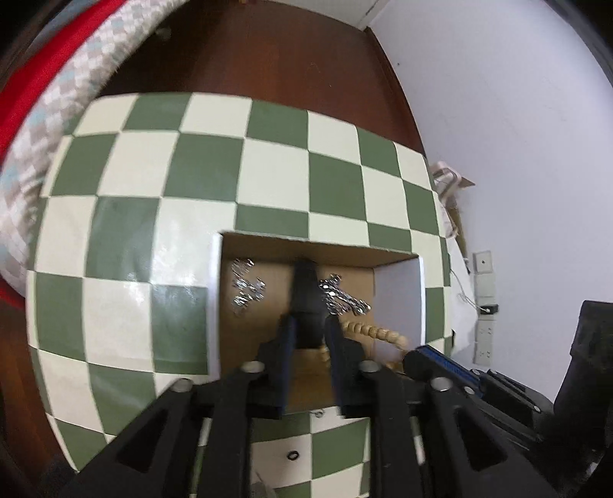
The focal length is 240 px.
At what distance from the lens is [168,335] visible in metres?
0.168

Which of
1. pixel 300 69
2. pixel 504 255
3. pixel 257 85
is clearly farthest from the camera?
pixel 300 69

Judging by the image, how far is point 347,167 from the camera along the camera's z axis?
0.898ft

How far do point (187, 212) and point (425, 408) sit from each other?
8.69 inches

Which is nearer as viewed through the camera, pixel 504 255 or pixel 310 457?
pixel 310 457

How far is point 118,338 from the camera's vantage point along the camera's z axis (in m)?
0.147

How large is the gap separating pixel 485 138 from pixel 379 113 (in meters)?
0.580

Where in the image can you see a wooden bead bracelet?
(374, 331)

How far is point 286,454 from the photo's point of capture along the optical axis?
0.186 metres

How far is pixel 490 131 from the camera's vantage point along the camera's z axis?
2.044 feet

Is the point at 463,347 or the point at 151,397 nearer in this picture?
the point at 151,397

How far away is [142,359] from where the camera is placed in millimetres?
153

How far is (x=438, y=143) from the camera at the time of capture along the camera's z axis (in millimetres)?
893

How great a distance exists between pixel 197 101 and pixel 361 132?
226mm

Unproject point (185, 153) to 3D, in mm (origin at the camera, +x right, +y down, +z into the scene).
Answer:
(-124, -107, 196)

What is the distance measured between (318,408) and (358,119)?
1.132m

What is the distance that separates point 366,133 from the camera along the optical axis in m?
0.302

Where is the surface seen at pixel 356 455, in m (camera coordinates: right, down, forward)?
(0.060, 0.247, 0.217)
